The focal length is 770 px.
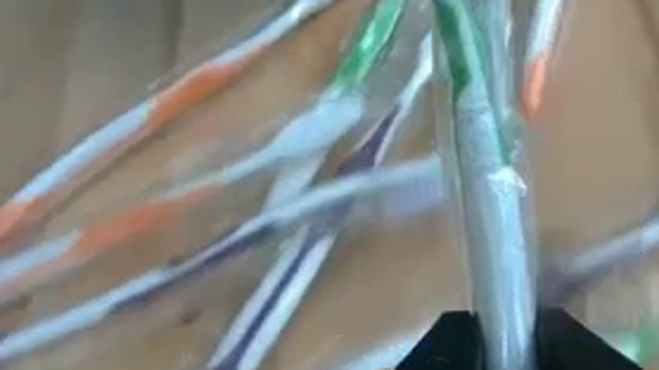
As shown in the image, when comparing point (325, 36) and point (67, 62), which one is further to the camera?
point (67, 62)

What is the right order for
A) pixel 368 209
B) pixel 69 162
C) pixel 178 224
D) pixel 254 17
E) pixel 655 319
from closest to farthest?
pixel 655 319, pixel 368 209, pixel 178 224, pixel 69 162, pixel 254 17

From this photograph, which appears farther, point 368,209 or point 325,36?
point 325,36

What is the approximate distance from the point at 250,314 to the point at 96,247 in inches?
2.64

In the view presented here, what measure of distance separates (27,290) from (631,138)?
0.705 feet

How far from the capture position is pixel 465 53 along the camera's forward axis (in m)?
0.130

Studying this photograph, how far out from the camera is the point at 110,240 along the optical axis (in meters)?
0.282

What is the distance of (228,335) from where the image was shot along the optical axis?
0.248 meters

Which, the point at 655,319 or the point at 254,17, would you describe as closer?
the point at 655,319

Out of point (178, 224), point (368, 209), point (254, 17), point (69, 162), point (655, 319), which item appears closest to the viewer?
point (655, 319)

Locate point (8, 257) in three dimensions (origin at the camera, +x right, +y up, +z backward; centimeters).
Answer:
(-11.2, -2.6, -29.2)

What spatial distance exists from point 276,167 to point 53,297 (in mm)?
88

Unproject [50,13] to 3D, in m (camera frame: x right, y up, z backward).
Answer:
(-0.119, 0.075, -0.362)

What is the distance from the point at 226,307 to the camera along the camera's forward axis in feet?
0.844

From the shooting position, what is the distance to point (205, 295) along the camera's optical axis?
0.262m

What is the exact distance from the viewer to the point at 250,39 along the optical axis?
1.047 feet

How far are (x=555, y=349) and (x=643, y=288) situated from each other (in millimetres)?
157

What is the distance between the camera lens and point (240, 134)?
0.298 metres

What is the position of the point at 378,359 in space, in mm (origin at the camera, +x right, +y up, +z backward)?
(15, -52, -230)

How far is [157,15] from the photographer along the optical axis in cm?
34.4

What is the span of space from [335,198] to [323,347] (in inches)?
1.92

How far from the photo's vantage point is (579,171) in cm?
25.4
